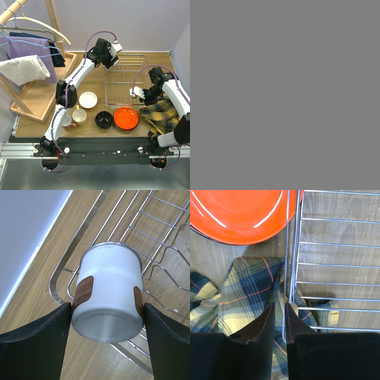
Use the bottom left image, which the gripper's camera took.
The physical length of the steel cup located at 108,296 comes to roughly 10 centimeters.
To grasp the steel cup located at 108,296, the gripper must open about 6 centimeters.
The image puts the steel cup located at 108,296 at a depth of 12 centimeters.
